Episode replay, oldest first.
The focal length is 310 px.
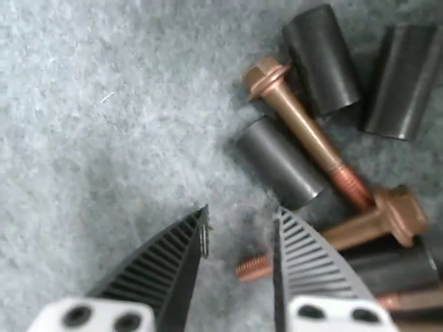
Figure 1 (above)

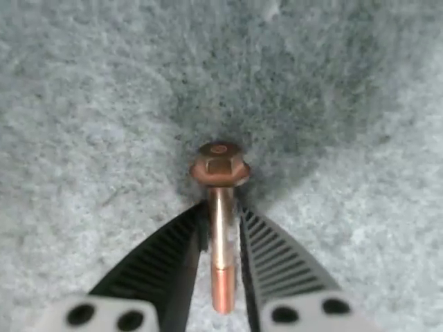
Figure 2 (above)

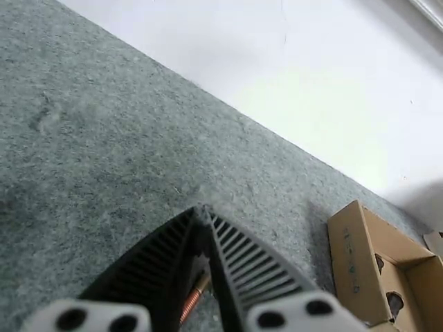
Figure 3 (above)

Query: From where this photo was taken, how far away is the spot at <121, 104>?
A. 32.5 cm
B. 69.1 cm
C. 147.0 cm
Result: A
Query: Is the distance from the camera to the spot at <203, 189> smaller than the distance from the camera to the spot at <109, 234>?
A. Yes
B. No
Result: B
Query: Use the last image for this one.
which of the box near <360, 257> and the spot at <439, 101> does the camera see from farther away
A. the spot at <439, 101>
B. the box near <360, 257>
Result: A
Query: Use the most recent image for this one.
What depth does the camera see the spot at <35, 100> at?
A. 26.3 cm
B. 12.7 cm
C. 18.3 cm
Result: A
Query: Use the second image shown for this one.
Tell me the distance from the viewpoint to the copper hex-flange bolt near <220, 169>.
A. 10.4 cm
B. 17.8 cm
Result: A
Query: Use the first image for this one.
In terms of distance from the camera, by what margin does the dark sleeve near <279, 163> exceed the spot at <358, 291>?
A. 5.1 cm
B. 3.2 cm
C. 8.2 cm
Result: B
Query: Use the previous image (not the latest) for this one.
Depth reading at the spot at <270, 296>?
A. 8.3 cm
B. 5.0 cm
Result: A
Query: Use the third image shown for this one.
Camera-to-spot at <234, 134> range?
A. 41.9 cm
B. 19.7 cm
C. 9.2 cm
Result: A
